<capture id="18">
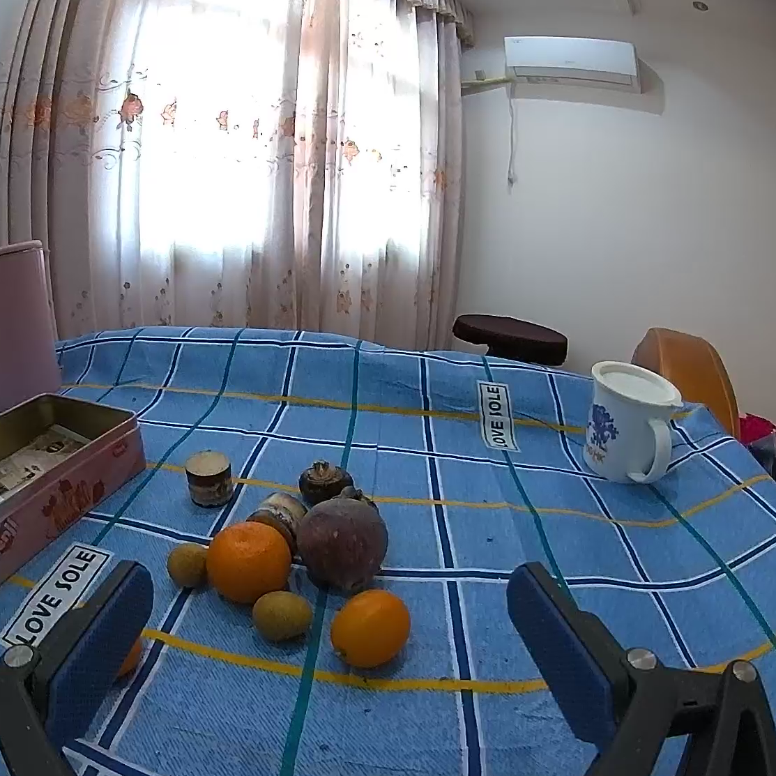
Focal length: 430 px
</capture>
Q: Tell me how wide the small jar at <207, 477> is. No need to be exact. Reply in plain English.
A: The true width of the small jar at <207, 477> is 3 cm.
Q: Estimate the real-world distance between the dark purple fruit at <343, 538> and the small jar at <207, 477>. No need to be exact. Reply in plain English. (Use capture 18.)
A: A string stretched from the dark purple fruit at <343, 538> to the small jar at <207, 477> would measure 12 cm.
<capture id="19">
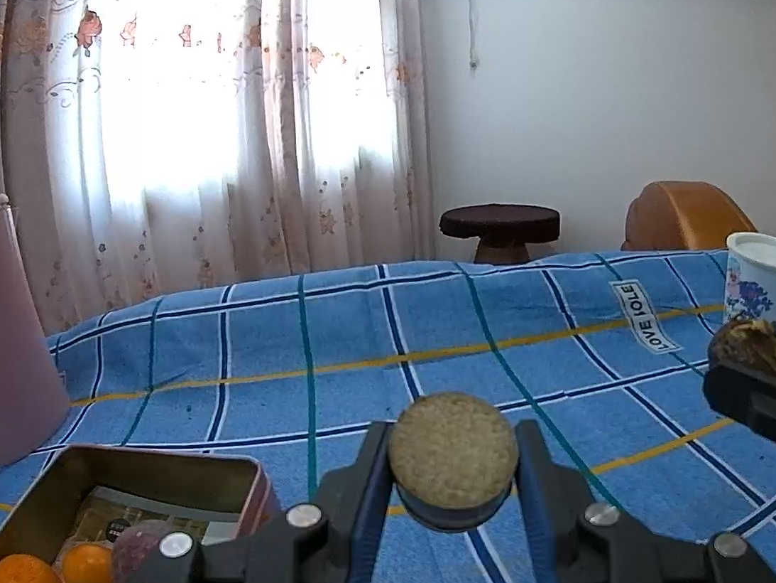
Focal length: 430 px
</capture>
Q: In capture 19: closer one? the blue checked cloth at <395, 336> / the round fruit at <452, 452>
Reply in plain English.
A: Of the blue checked cloth at <395, 336> and the round fruit at <452, 452>, the lower depth value goes to the round fruit.
